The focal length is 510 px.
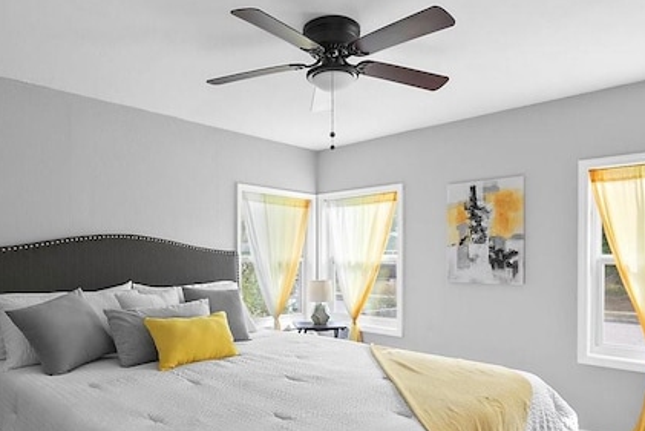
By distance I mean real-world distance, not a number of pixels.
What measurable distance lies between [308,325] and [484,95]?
245cm

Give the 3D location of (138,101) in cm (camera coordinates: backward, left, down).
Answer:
(-379, 135, -82)

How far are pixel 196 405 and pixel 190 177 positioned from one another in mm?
2622

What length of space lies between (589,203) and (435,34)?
5.93ft

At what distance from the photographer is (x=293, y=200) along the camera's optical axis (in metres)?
5.30

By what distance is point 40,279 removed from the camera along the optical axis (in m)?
3.23

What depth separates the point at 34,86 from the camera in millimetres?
3408

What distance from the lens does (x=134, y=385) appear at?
2.30m

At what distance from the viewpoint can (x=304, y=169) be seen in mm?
5380

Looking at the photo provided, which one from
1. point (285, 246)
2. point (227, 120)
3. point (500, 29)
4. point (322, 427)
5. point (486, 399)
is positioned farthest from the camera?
point (285, 246)

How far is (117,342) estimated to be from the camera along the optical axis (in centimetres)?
275

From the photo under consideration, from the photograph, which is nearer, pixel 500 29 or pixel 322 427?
pixel 322 427

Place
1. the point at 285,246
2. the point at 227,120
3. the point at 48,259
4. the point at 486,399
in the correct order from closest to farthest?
the point at 486,399
the point at 48,259
the point at 227,120
the point at 285,246

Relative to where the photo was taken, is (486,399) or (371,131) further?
(371,131)

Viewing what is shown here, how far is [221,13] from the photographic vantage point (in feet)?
8.20

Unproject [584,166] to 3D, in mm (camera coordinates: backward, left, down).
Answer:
(-3685, -1841, -335)

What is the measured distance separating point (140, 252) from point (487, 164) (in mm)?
2827

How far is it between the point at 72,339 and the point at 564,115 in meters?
3.58

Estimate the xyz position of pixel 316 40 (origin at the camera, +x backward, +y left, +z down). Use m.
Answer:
(-2.58, 0.03, -0.84)

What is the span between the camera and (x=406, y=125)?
454 centimetres

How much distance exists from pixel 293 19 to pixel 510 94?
1891 millimetres

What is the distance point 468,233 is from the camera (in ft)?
14.1

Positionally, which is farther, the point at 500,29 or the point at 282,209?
the point at 282,209
